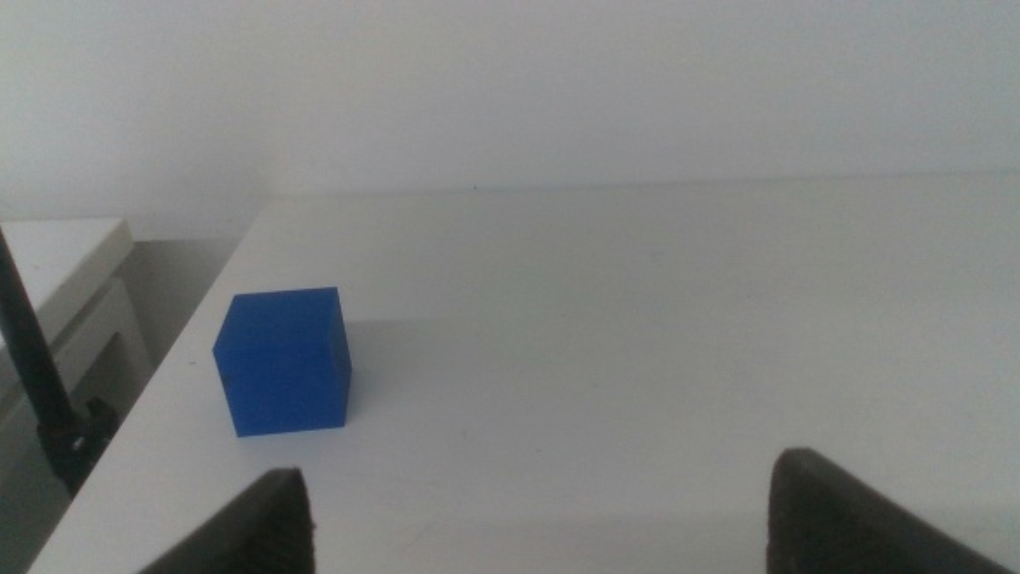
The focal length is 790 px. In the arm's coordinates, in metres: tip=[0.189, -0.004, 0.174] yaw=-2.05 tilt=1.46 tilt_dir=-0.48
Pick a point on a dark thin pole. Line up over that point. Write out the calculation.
Dark thin pole: pixel (23, 333)
Spot straight below the gripper: below the picture
Offset right in the picture: about -0.289 m
Offset up in the picture: about 0.311 m
Picture right, in the arm's axes = (cos(yaw), sin(yaw)) = (cos(-2.05), sin(-2.05)) = (-0.461, -0.887)
Picture up, in the arm's axes = (-sin(yaw), cos(yaw)) = (0.887, -0.461)
Move = offset right * picture right + offset up * picture up = -0.289 * (-0.461, -0.887) + 0.311 * (0.887, -0.461) = (0.409, 0.113) m
New position = tip + move = (0.189, -0.004) + (0.409, 0.113) = (0.598, 0.109) m
Length of the move = sqrt(0.409^2 + 0.113^2) = 0.424 m
Lined up already (within 0.02 m)? 0.424 >= 0.02, so no
